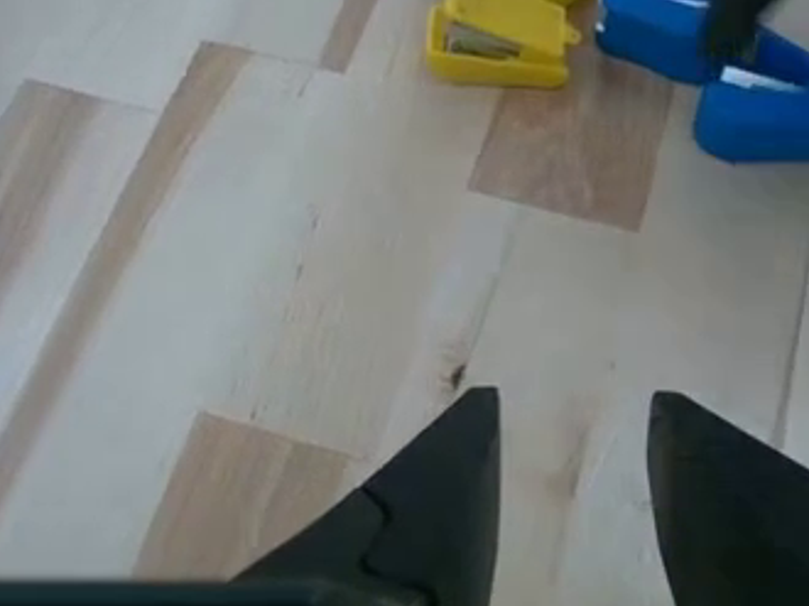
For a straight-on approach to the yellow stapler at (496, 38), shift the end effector 1.2 cm left and 4.3 cm up.
